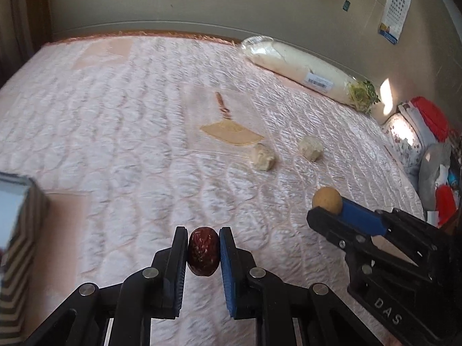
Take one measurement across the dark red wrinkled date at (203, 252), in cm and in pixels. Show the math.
Actual size ≈ 2.8 cm
Endpoints: (203, 276), (205, 226)
Size in the image = √((205 - 203)² + (276 - 226)²) = 50 px
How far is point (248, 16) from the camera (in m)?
0.512
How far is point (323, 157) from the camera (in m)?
0.251
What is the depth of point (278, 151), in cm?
23.8
